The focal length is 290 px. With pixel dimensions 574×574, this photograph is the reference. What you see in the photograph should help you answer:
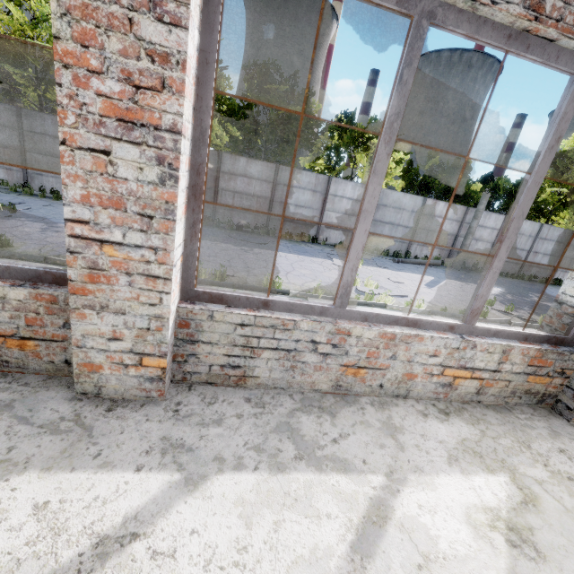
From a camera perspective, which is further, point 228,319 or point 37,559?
point 228,319

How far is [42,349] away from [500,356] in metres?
3.86

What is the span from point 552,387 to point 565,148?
92.9 feet

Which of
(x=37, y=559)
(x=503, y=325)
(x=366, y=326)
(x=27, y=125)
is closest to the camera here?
(x=37, y=559)

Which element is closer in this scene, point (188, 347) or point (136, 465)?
point (136, 465)

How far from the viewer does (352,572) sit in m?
1.40

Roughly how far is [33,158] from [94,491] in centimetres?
1827

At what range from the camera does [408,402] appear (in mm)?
2719

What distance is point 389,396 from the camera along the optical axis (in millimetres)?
2723

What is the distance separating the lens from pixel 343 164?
66.2 feet

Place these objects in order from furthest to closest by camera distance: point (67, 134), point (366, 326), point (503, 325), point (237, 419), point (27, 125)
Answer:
1. point (27, 125)
2. point (503, 325)
3. point (366, 326)
4. point (237, 419)
5. point (67, 134)

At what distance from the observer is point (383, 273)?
12.8m

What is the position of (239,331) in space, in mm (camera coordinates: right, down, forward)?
(-370, 349, 2256)

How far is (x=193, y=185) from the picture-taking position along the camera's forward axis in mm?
1938

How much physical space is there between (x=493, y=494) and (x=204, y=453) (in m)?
1.97

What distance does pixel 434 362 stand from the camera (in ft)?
8.68

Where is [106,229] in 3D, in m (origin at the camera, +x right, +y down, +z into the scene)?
(-1.05, -0.34, 1.67)

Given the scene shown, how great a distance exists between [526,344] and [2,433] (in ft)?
13.6

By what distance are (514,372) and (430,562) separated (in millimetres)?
2085

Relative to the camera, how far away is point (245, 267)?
969cm

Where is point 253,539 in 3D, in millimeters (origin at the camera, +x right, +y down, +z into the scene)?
(-169, 1272, 1446)

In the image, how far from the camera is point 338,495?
5.72ft

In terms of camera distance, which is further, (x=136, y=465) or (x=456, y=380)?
(x=456, y=380)
